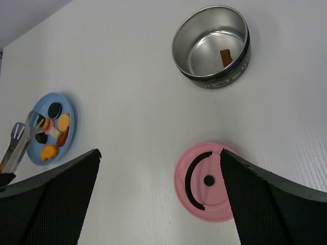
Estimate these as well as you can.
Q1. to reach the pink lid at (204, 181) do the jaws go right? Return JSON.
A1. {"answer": true}

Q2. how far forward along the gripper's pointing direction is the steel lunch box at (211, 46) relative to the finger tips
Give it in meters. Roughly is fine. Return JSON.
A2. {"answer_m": 0.26}

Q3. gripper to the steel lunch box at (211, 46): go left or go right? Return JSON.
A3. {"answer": "right"}

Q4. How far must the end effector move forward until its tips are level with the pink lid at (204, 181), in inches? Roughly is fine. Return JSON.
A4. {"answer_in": 2}

